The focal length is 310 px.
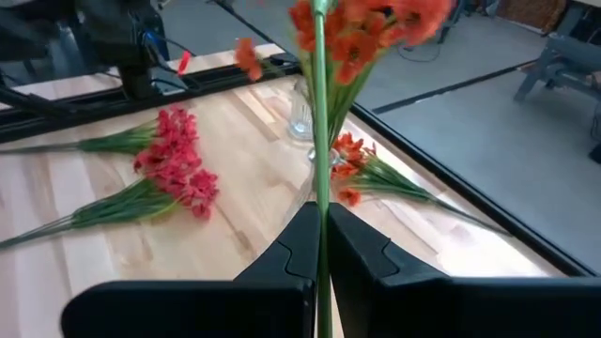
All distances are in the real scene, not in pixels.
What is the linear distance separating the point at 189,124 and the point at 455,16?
11.913 feet

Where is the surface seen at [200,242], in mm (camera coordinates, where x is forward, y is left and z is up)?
(394, 128, -100)

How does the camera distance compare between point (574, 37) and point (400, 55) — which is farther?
point (400, 55)

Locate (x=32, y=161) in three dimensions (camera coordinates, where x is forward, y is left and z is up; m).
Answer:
(0.468, 0.415, 0.007)

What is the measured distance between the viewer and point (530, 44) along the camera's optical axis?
366.0 cm

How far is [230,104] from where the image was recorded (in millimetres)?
634

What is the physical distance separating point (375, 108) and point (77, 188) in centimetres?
211.1

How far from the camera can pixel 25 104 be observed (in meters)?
0.478

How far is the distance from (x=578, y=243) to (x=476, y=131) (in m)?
0.952

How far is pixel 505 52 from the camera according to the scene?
11.186ft

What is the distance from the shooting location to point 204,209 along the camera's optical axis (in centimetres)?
42.1

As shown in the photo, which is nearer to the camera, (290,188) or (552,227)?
(290,188)

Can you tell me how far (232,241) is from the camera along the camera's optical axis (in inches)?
15.74

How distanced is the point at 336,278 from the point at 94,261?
1.259 feet

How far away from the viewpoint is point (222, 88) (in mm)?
667

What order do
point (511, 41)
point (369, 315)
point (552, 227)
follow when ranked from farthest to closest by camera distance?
point (511, 41)
point (552, 227)
point (369, 315)

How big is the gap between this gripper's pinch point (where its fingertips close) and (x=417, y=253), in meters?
0.354

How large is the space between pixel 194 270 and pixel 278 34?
3090 mm

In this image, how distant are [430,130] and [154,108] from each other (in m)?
2.011

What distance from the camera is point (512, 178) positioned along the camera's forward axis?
73.68 inches

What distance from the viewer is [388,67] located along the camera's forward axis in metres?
2.828

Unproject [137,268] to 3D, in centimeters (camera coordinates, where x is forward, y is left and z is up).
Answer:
(36.1, 19.2, -12.2)

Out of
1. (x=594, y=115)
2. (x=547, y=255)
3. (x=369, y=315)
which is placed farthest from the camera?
(x=594, y=115)

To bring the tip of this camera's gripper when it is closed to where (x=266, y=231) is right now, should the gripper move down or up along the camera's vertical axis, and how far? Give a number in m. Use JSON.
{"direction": "down", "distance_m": 0.072}

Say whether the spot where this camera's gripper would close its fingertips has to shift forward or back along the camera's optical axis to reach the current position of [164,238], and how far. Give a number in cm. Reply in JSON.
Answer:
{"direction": "forward", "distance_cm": 28.3}

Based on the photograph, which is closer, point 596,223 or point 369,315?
point 369,315

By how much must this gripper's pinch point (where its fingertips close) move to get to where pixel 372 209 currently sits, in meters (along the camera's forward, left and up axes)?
(0.355, -0.101, -0.049)
